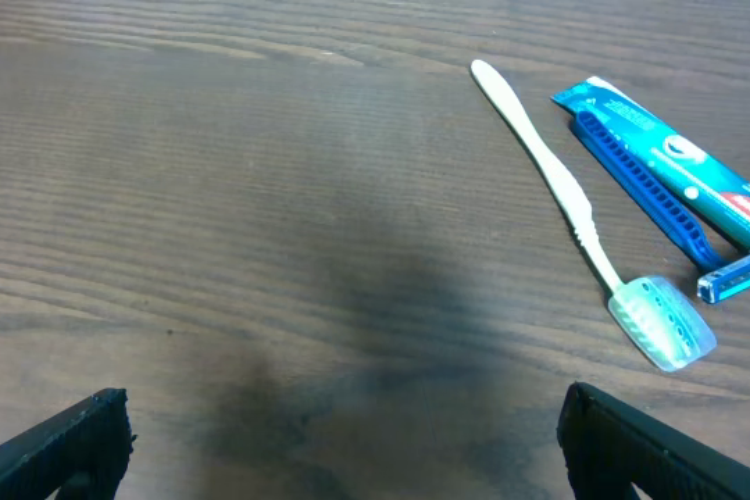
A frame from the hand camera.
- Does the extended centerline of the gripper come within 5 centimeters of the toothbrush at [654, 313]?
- No
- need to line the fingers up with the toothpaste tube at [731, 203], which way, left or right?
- Right
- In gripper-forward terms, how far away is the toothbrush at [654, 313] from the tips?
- 8.0 centimeters
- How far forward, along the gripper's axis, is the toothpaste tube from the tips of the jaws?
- 11.9 centimeters
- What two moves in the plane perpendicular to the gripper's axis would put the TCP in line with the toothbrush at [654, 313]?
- 12.9 centimeters right and 2.9 centimeters down
